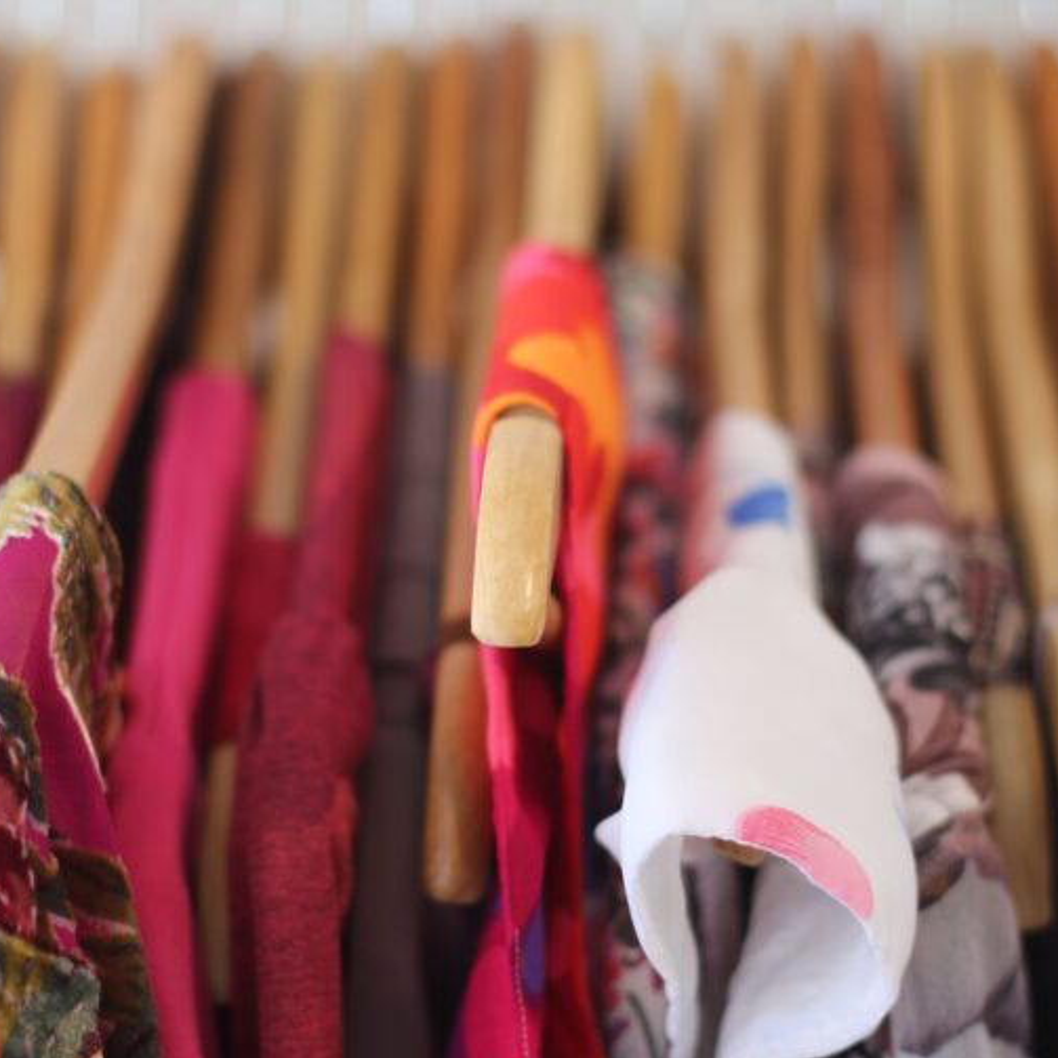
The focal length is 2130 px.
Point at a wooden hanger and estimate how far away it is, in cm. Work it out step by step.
Pixel: (459, 653)
Opposite edges: (446, 903), (512, 30)
Apparent size = √((512 - 446)² + (903 - 30)²) = 875 px
Real size ≈ 16.9 cm
Distance = focal length · real size / apparent size = 2130 · 16.9 / 875 = 41.1 cm
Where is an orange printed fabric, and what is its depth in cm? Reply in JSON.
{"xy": [539, 789], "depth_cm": 38.7}
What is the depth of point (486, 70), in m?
0.526
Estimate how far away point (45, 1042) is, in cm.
34.5
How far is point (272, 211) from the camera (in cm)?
52.2
